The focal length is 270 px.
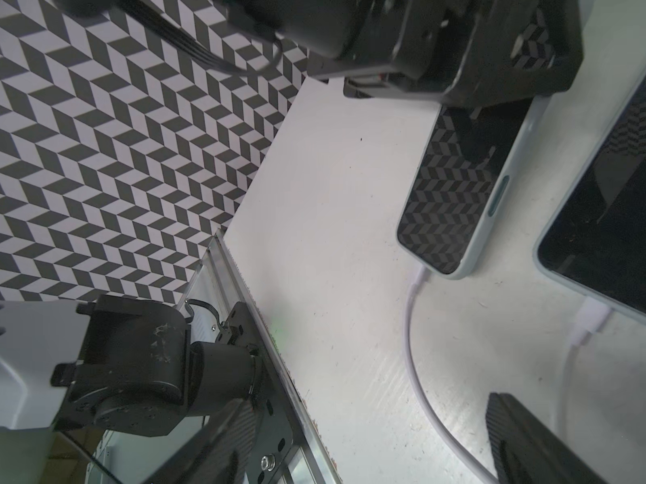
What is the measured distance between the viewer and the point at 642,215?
0.386 feet

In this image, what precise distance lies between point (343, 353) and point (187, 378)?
128mm

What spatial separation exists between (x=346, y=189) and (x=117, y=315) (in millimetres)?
221

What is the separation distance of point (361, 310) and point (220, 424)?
0.533 ft

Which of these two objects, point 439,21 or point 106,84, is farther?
point 106,84

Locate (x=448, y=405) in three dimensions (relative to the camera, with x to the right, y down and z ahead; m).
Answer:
(0.078, 0.094, 0.159)

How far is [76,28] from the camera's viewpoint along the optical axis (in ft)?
1.13

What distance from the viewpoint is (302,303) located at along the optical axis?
0.28 m

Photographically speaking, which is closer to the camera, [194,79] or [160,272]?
[194,79]

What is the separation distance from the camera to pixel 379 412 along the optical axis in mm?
188

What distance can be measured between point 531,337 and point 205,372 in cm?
24.1

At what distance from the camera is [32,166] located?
15.03 inches

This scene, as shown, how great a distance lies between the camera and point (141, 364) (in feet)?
0.64

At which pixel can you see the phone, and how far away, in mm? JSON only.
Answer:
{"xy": [466, 188], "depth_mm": 170}

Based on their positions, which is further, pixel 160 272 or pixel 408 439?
pixel 160 272

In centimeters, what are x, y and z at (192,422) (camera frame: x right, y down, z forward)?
(-16.1, 21.0, 34.4)

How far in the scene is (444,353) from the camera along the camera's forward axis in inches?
6.70

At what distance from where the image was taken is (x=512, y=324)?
0.486 feet

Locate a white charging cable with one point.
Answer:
[410,357]
